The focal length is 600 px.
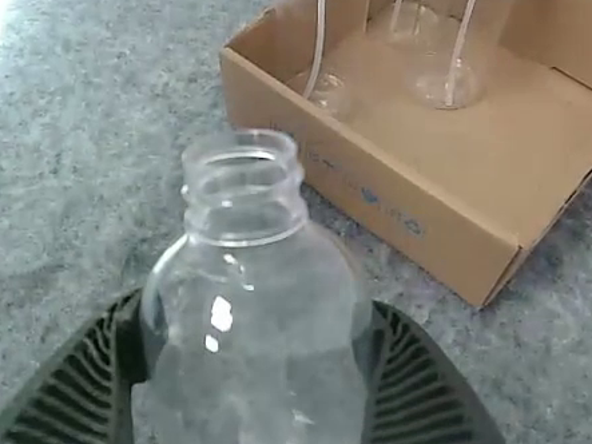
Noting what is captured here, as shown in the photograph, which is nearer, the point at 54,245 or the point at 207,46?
the point at 54,245

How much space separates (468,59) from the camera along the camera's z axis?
1.049ft

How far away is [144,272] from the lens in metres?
0.283

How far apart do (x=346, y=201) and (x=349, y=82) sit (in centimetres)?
9.3

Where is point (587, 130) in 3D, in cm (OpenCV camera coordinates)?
(15.7, -5.0, 33.2)

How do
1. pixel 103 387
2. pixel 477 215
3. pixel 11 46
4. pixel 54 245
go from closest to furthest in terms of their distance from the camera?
pixel 103 387, pixel 477 215, pixel 54 245, pixel 11 46

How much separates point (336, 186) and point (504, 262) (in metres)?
0.086

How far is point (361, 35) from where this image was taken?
370 millimetres

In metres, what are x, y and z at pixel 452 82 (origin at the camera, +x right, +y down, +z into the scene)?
(0.085, -0.076, 0.331)

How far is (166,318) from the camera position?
11.6cm

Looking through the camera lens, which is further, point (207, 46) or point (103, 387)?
point (207, 46)

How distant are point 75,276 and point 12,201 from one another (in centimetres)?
5.9

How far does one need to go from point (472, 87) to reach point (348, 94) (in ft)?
0.223

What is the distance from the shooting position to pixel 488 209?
30.5cm

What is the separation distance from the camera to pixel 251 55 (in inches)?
11.96

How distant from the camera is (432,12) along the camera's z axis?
305 millimetres

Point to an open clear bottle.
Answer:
(245, 328)

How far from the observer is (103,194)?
30.6cm
